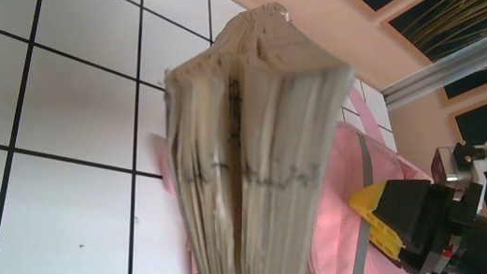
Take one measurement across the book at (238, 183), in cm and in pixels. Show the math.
Physical size ≈ 2.3 cm
Opposite edges: (171, 169), (318, 201)
Size in pixels = √((318 - 171)² + (201 - 169)²) = 150 px
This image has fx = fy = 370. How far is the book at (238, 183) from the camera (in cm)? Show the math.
Distance = focal length · physical size / size in pixels = 370 · 2.3 / 150 = 5.7 cm
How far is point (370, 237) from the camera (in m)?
0.356
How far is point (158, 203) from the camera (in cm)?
34.5
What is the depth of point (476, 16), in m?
0.684
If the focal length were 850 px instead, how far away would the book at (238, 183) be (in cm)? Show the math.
Distance = focal length · physical size / size in pixels = 850 · 2.3 / 150 = 13.0 cm
